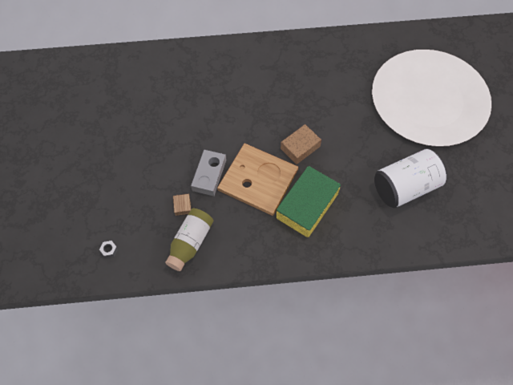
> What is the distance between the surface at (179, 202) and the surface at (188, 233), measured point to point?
83 mm.
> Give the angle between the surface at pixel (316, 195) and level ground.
0°.
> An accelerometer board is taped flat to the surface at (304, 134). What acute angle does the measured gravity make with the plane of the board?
90°.
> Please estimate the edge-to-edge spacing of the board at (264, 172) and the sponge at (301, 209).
7 mm.
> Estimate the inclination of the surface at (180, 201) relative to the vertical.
90°.
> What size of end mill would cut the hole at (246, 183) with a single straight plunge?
19 mm.
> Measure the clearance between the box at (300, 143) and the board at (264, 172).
8 mm.
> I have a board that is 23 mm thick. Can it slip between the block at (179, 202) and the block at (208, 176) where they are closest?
No.
